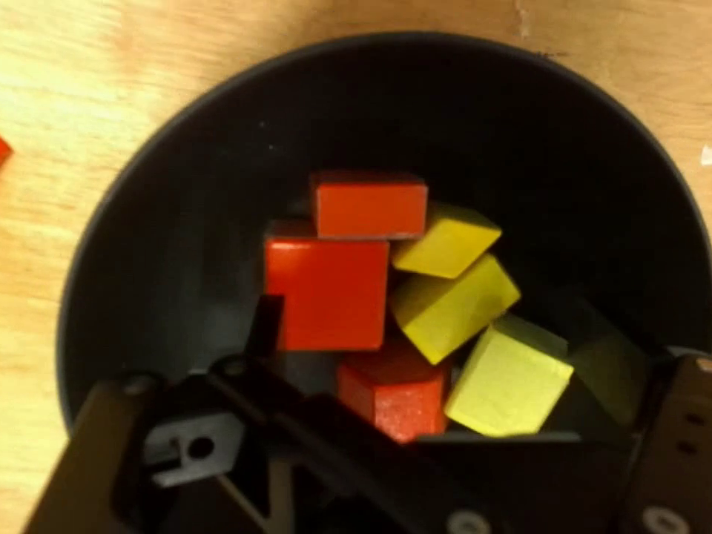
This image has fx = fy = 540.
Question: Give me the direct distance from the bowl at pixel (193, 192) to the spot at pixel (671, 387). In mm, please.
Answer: 125

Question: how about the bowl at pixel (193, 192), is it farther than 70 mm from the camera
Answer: yes

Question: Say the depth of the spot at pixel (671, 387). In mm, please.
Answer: 105

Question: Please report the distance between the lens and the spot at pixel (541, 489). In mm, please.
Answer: 85

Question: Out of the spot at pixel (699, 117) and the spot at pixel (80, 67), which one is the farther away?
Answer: spot at pixel (699, 117)

